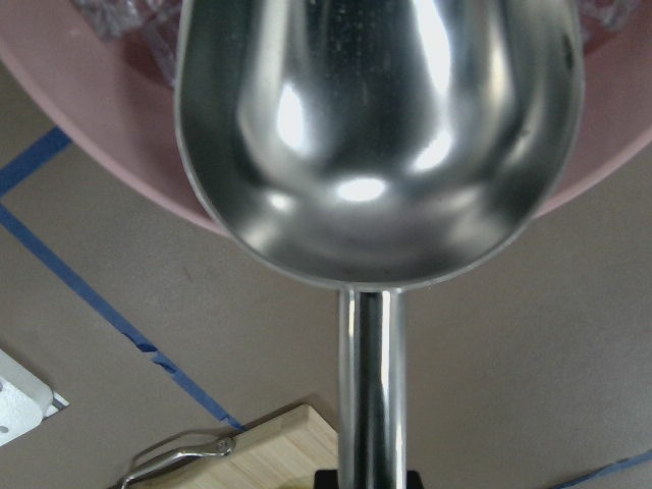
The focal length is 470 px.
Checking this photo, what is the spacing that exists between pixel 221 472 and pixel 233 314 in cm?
12.8

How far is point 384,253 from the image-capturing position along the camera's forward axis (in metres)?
0.123

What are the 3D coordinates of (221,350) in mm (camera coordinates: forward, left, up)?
(293, 66, -67)

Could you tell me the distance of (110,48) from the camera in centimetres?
14.7

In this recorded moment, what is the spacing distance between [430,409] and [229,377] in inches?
5.34

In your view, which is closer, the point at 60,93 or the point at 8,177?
the point at 60,93

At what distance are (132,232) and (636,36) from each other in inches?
9.13

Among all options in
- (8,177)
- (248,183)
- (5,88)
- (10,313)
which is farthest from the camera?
(10,313)

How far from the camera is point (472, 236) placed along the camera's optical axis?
0.126m

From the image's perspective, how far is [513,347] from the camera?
290 mm

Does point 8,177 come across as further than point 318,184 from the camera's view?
Yes

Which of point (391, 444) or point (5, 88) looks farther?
point (5, 88)

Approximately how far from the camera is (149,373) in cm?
30.3

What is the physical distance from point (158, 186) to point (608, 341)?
277 millimetres

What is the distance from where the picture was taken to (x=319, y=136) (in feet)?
0.418

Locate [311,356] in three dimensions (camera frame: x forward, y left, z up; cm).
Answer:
(29.5, 1.0, -7.1)

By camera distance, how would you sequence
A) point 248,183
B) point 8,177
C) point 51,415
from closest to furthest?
1. point 248,183
2. point 8,177
3. point 51,415

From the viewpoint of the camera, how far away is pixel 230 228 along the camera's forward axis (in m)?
0.126

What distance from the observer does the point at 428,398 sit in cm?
31.3

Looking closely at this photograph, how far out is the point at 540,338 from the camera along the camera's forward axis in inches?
11.26

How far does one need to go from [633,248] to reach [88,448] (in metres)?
0.379

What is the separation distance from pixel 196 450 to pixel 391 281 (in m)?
0.270

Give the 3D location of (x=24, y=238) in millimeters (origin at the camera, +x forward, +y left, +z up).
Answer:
(254, 163, 2)
